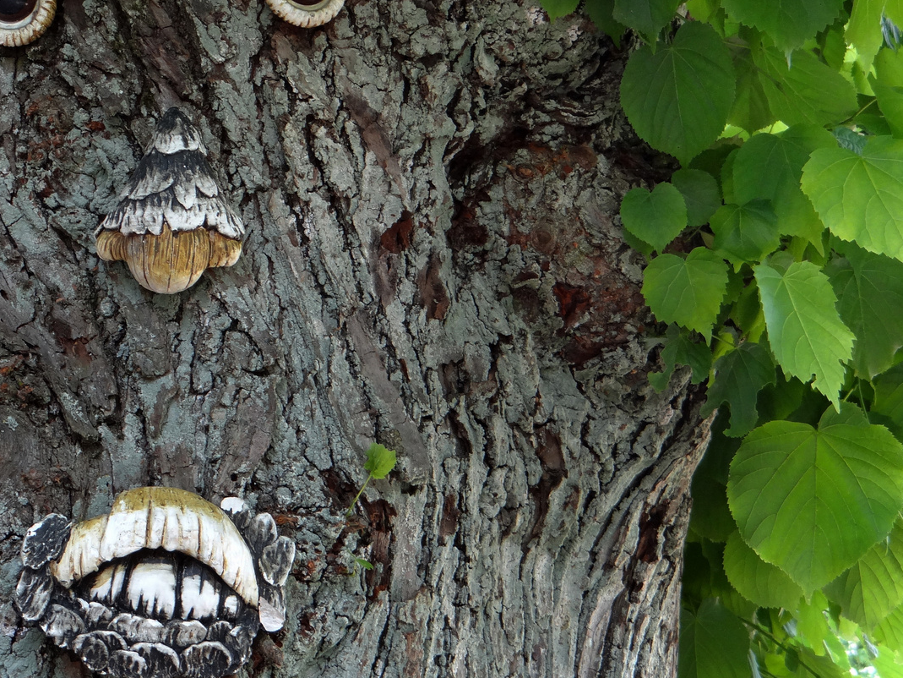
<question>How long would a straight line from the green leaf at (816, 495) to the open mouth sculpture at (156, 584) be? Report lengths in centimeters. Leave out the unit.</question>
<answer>41.1</answer>
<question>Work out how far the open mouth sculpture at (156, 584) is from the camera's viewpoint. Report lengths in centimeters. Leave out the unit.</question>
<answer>61.9</answer>
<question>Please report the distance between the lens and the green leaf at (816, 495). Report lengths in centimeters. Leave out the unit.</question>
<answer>69.8</answer>
